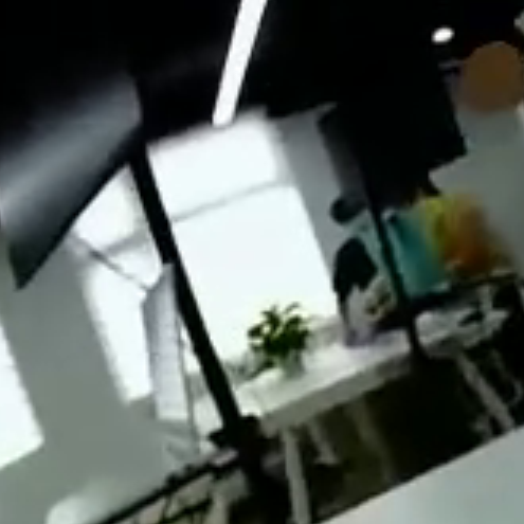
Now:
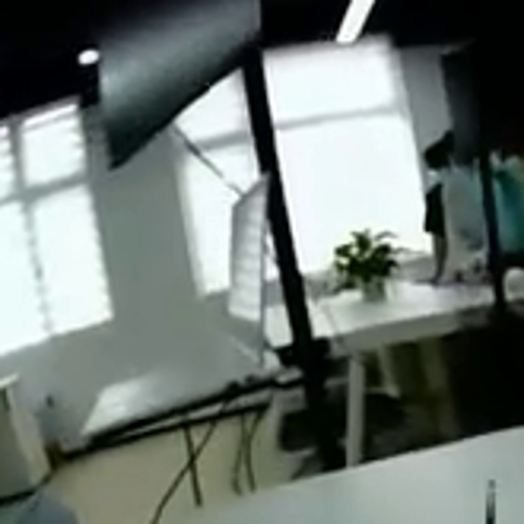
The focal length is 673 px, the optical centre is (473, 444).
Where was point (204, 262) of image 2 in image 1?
[123, 368]
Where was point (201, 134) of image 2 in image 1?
[102, 240]
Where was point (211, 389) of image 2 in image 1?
[152, 485]
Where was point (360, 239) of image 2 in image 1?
[270, 317]
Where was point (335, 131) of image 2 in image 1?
[228, 213]
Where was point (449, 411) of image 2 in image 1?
[388, 465]
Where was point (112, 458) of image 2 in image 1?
out of view
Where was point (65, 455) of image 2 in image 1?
out of view
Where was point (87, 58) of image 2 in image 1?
out of view
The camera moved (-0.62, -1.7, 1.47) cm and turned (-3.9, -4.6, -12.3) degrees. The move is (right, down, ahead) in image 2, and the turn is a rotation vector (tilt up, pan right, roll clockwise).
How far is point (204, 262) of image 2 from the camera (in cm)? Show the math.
Same point in image 1: (123, 368)
Lens distortion: too large to triangulate
Estimated depth ≈ 394.3 cm
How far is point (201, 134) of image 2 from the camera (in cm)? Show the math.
Same point in image 1: (102, 240)
Lens distortion: too large to triangulate
Estimated depth ≈ 374.3 cm
